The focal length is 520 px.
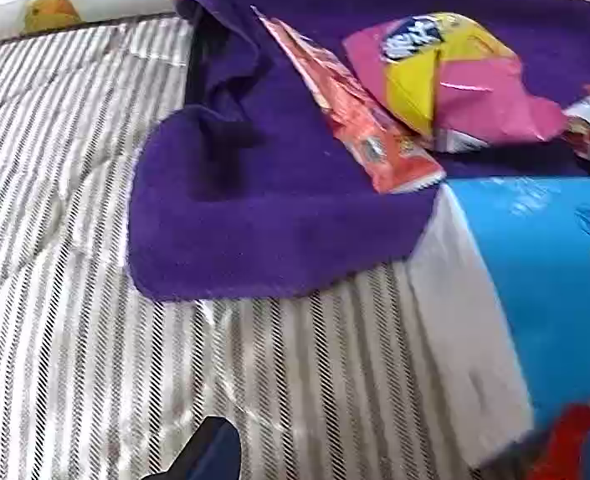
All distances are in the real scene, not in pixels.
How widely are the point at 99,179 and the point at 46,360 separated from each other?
95 mm

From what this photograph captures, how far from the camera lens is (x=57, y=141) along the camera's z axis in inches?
10.23

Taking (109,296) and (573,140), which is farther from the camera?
(573,140)

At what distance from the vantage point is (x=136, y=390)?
0.178m

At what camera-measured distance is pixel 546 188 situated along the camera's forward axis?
161 mm

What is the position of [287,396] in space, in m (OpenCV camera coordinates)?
(-0.004, 0.055, 0.177)

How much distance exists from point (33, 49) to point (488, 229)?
329mm

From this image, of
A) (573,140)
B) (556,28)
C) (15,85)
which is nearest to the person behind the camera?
(573,140)

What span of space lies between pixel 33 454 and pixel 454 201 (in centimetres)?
17.6

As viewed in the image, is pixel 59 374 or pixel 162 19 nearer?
pixel 59 374

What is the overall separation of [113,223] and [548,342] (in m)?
0.186

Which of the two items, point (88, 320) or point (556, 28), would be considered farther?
point (556, 28)

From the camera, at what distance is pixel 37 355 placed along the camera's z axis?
0.606 ft

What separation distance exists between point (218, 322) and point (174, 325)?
18mm

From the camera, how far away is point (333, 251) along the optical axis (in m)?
0.188

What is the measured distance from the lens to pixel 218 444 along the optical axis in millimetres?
99

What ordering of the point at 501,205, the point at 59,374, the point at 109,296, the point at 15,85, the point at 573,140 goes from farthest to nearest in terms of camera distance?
1. the point at 15,85
2. the point at 573,140
3. the point at 109,296
4. the point at 59,374
5. the point at 501,205

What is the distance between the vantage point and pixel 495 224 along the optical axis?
5.94 inches

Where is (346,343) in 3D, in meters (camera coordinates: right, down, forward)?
(0.019, 0.039, 0.190)

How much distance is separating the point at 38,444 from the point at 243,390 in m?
0.084

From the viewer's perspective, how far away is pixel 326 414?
173 mm

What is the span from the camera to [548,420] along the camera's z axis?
11.6 cm

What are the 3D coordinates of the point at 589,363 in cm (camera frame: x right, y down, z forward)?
(8.0, 3.3, 12.2)
